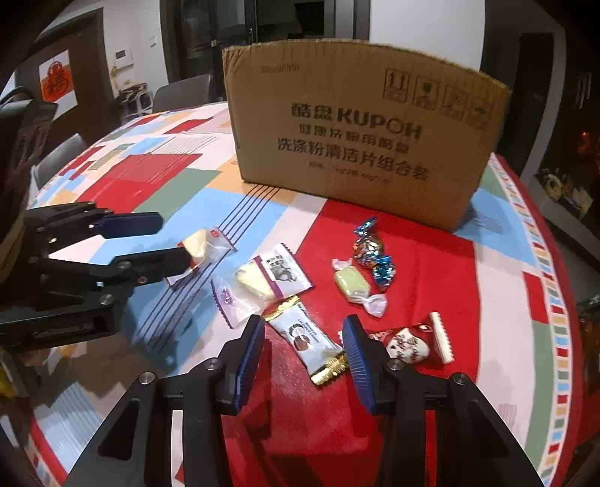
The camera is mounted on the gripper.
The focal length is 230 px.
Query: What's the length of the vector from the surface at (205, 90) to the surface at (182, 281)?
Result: 31.7 inches
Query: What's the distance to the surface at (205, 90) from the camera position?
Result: 24.1 inches
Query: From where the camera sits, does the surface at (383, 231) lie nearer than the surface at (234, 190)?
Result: yep
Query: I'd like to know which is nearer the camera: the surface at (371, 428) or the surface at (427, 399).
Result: the surface at (427, 399)
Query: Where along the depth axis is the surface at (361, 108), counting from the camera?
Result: 5.6 inches
